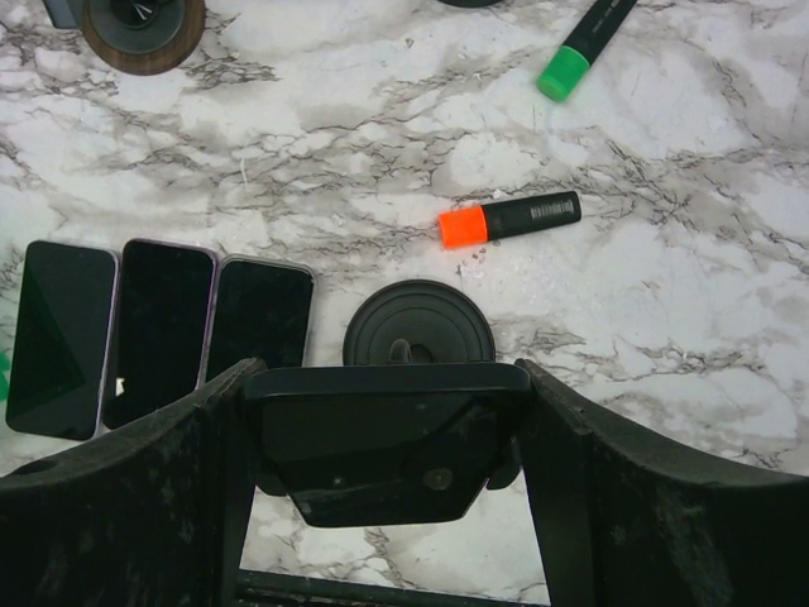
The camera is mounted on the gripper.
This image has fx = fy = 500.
1. In a per-half count of items, which half's total, left or right, does the green marker located at (597, 28) not add to?
left
2. Suppose the photo is turned upside down. Does the glossy black phone located at (262, 296) end up nearer the top than the green marker located at (597, 28)?
yes
3. A tight bounding box around the glossy black phone located at (262, 296) must grow to also include the orange marker located at (523, 215). Which side edge has to be pushed outward, the right or left one?
right
4. If the camera photo were rotated 360 degrees, which side of the glossy black phone located at (262, 296) would the orange marker located at (523, 215) appear on: left or right?
right
